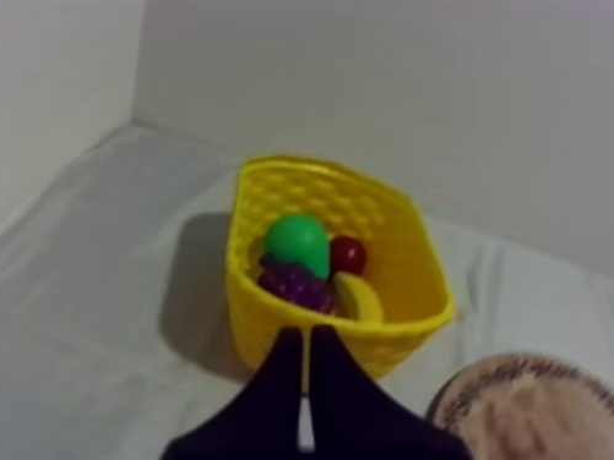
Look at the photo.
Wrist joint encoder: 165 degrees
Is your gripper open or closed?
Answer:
Closed, or nearly closed
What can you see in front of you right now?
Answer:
I see a yellow basket holding toy-like fruit on a pale cloth-covered surface, with part of a round wooden-looking object at the lower right.
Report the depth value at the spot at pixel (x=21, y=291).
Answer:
15.9 in
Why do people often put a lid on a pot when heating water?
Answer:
A lid keeps heat in, so the water boils sooner.
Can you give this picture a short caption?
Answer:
Yellow basket of colourful toy fruit
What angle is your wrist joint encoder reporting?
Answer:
My wrist joint encoder reports 165 degrees.
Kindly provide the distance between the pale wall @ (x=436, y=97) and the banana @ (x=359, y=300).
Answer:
13.1 in
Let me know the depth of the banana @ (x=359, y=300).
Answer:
17.6 in
